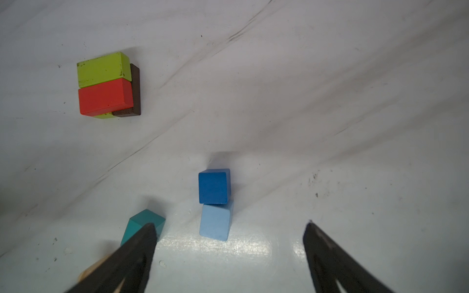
If a tool sits on the left side of the teal block located at <145, 217> in the camera's view and pushes it sideways, will the teal block located at <145, 217> move away from the gripper?
no
When pixel columns are numbered from the right, which object has the smaller column index, the blue block located at <214, 178> or the red block located at <103, 98>?
the blue block
If this image were displayed normally, would the red block located at <103, 98> show up on the right or left half?
left
In a copy of this image mirrored left-to-right, is the blue block located at <214, 178> to the right or left of the long yellow-green block located at <110, 67>?
left
